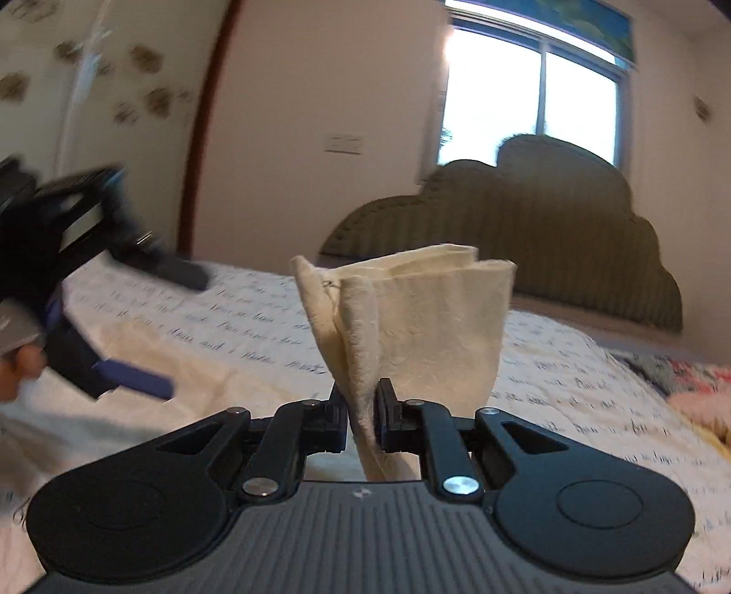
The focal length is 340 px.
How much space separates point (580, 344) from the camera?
0.633 metres

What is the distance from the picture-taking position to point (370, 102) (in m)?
1.411

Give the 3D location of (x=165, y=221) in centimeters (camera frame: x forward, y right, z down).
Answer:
(145.8, -99.0, -42.5)

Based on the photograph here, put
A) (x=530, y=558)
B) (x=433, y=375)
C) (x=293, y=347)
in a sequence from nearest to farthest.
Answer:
(x=530, y=558) → (x=433, y=375) → (x=293, y=347)

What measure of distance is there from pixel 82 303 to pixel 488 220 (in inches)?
57.86

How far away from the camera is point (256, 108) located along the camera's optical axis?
1.463 m

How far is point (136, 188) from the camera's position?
46.17 inches

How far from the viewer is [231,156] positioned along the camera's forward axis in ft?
5.025

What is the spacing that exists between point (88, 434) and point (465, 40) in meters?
1.989

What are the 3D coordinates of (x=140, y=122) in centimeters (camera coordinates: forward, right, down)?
(104.9, -94.2, -77.7)

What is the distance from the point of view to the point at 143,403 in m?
0.238

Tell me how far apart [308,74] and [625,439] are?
181.0 centimetres

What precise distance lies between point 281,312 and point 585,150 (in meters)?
1.610

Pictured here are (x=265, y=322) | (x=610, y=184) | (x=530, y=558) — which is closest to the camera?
(x=530, y=558)

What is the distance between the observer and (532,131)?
139.1 centimetres

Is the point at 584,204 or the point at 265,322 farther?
the point at 584,204

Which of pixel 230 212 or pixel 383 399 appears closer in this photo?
pixel 383 399

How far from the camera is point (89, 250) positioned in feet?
0.398

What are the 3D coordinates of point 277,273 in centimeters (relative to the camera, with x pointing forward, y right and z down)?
(164.5, -42.9, -16.8)

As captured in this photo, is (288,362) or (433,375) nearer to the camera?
(433,375)

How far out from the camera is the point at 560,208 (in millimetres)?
1351

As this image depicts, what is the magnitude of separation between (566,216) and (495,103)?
2.146 ft

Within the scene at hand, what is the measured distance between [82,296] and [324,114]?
4.574 ft
